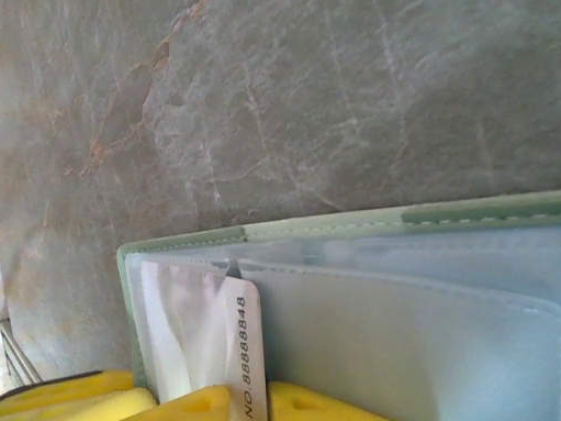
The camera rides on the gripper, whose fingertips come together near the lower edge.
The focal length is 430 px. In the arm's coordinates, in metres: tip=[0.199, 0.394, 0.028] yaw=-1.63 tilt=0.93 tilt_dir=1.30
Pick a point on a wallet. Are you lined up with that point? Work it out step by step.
Wallet: pixel (424, 312)
Going straight down, the gripper lands at: (254, 403)
Error right in the image ≈ 0.031 m
Error up in the image ≈ 0.032 m
Image right, in the arm's axes = (cos(yaw), sin(yaw)) = (cos(-1.63), sin(-1.63)) = (-0.059, -0.998)
Image up, in the arm's axes = (-sin(yaw), cos(yaw)) = (0.998, -0.059)
Move = error right × image right + error up × image up = 0.031 × (-0.059, -0.998) + 0.032 × (0.998, -0.059) = (0.030, -0.033) m
Target = tip + move = (0.199, 0.394) + (0.030, -0.033) = (0.229, 0.361) m
Distance to move = √(0.030² + (-0.033)²) = 0.045 m
Lined up (within 0.02 m)? 0.045 ≥ 0.02, so no
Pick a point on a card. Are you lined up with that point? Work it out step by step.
Card: pixel (246, 333)
Going straight down, the gripper lands at: (254, 403)
Error right in the image ≈ 0.001 m
Error up in the image ≈ 0.018 m
Image right, in the arm's axes = (cos(yaw), sin(yaw)) = (cos(-1.63), sin(-1.63)) = (-0.059, -0.998)
Image up, in the arm's axes = (-sin(yaw), cos(yaw)) = (0.998, -0.059)
Move = error right × image right + error up × image up = 0.001 × (-0.059, -0.998) + 0.018 × (0.998, -0.059) = (0.018, -0.002) m
Target = tip + move = (0.199, 0.394) + (0.018, -0.002) = (0.217, 0.392) m
Distance to move = √(0.018² + (-0.002)²) = 0.018 m
Lined up (within 0.02 m)? 0.018 < 0.02, so yes
